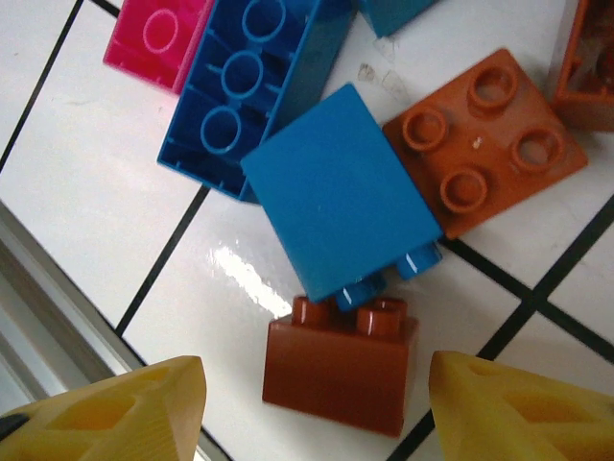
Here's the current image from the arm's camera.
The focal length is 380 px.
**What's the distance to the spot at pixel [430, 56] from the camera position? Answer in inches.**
Approx. 4.2 in.

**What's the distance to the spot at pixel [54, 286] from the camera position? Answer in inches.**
Approx. 6.0 in.

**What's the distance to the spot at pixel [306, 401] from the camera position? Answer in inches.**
Approx. 3.5 in.

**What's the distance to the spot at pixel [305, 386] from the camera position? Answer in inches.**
Approx. 3.5 in.

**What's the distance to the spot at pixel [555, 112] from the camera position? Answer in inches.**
Approx. 3.3 in.

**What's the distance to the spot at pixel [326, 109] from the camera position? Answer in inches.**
Approx. 3.3 in.

